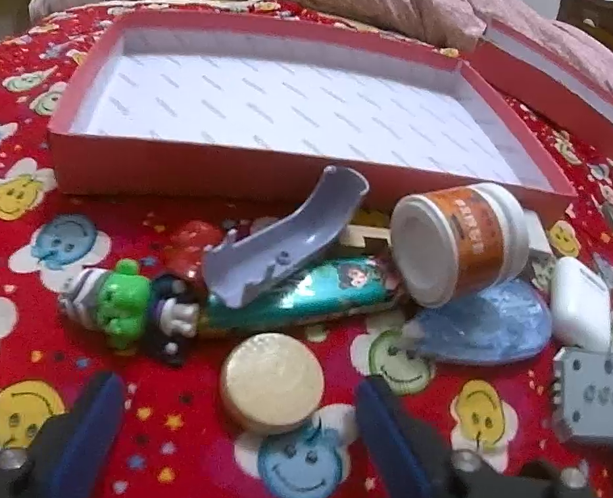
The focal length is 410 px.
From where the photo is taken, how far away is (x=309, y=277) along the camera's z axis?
0.468 feet

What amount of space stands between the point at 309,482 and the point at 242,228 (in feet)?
0.332

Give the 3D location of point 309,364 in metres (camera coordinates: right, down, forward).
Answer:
(0.001, 0.036, 0.122)

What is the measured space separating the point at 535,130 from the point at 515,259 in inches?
10.59

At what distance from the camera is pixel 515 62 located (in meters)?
0.409

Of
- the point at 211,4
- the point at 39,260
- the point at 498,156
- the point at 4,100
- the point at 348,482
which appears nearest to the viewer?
the point at 348,482

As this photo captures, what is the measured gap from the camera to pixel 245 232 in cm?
16.3

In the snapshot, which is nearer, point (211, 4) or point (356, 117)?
point (356, 117)

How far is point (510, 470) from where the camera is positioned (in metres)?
0.123

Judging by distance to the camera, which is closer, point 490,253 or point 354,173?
point 490,253

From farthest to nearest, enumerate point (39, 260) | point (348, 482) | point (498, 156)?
point (498, 156), point (39, 260), point (348, 482)

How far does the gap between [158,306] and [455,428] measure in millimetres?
110

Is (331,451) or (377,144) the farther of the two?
(377,144)

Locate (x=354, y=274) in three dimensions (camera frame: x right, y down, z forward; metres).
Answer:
(0.018, 0.009, 0.148)

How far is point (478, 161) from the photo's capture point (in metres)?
0.253

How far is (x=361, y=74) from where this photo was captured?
0.300 meters

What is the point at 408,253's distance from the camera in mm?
149

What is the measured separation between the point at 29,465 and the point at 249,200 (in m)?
0.133

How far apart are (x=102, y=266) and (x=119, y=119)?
9.9 centimetres

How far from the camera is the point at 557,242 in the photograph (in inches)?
8.99

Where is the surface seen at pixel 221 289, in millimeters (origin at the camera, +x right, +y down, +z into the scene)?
(-25, 12, 118)

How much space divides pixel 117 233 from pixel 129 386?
2.54 inches

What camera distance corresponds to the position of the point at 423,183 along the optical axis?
168 millimetres
